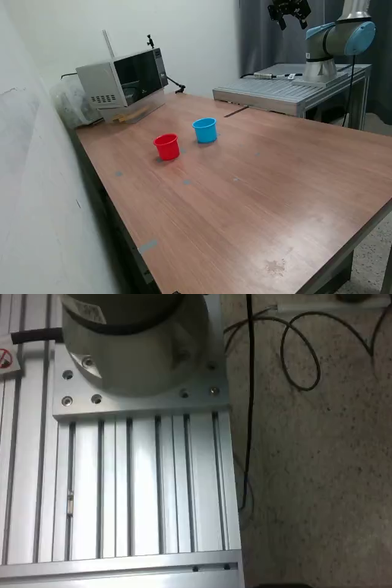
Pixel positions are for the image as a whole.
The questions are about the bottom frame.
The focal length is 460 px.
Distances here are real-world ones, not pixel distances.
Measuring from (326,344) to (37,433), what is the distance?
111.3 centimetres

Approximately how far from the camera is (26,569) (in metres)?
0.430

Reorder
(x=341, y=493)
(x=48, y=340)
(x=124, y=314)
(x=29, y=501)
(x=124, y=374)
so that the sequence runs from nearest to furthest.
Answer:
(x=124, y=314) < (x=124, y=374) < (x=29, y=501) < (x=48, y=340) < (x=341, y=493)

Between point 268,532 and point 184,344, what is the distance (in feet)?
2.917

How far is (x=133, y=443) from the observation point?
472 millimetres

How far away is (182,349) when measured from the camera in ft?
1.401

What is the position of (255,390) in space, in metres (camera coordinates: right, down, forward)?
(0.175, -0.149, 1.363)

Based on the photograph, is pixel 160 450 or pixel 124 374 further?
pixel 160 450

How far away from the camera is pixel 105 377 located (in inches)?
17.33

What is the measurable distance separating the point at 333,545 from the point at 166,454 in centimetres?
87.6

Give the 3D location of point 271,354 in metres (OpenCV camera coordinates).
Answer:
(0.226, -0.259, 1.400)

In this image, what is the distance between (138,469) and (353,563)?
2.988 feet

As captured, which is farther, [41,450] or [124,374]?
[41,450]

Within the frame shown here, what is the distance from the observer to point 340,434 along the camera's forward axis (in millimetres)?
1309

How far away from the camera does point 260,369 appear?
1.385m

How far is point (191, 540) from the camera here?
441 millimetres

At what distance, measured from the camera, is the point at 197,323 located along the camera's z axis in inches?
16.88
